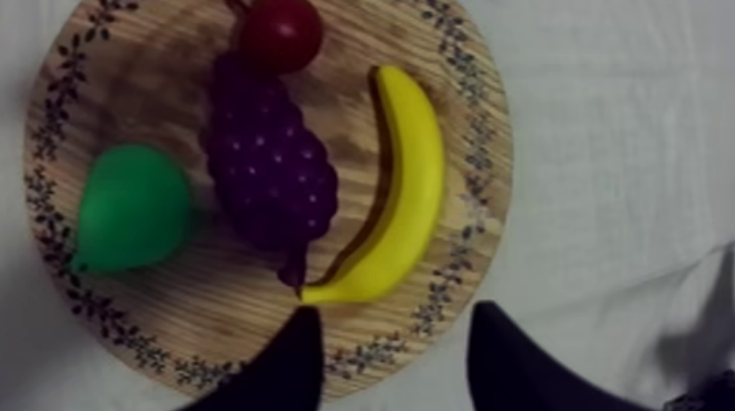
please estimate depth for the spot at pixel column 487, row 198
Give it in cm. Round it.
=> 35 cm
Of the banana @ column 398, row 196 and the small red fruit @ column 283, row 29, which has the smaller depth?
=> the small red fruit
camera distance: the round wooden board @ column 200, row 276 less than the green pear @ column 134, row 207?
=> no
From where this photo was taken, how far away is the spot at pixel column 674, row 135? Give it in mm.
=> 400 mm
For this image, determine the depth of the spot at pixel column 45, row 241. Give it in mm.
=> 294 mm
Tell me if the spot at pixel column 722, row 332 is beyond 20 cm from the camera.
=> yes
